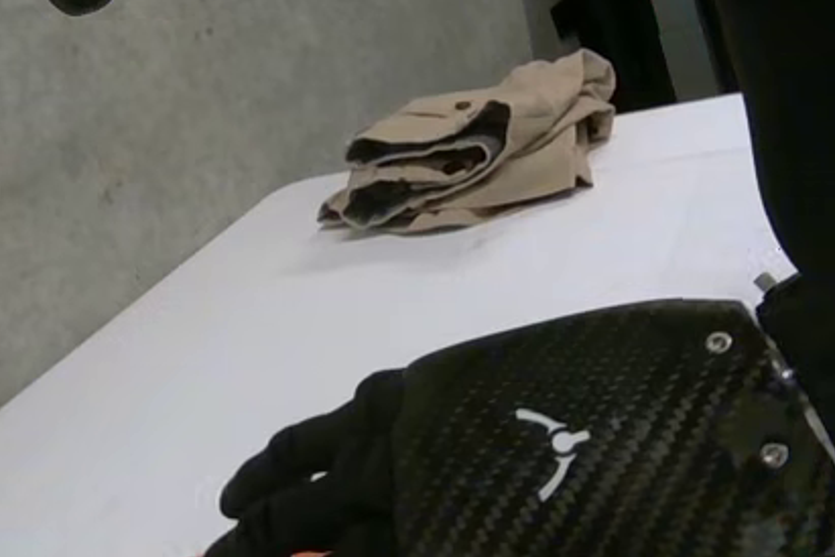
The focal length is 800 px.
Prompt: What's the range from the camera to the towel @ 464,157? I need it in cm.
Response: approximately 65.8 centimeters

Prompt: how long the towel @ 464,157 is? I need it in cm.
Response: approximately 26.9 centimeters

